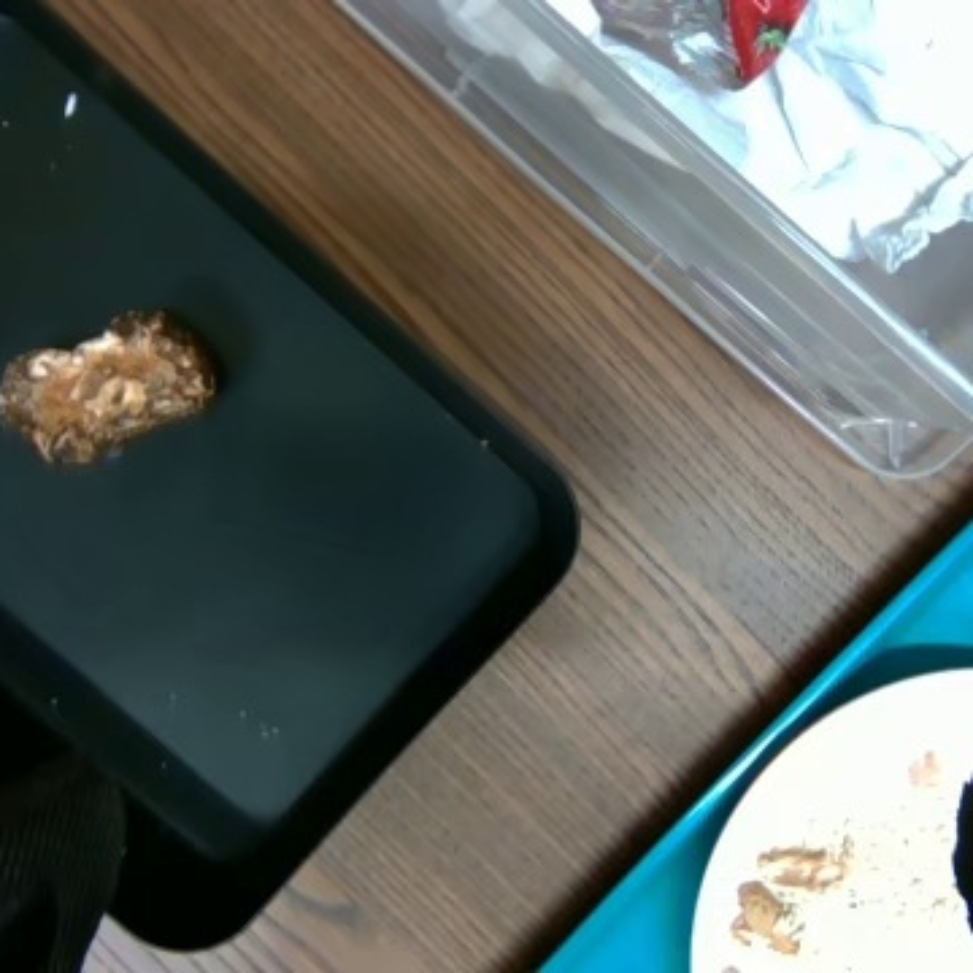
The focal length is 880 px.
Operator question: is the brown food scrap seen at (93, 395) to the gripper's left in this view?
1. Yes 2. No
1. Yes
Compute the distance between the fingertips and the black tray seen at (206, 609).
1. 10.8 cm 2. 5.1 cm 3. 23.1 cm
3. 23.1 cm
If the gripper moves 43 cm in the direction it points, is it still short of the brown food scrap seen at (93, 395), or not?
1. Yes 2. No
2. No
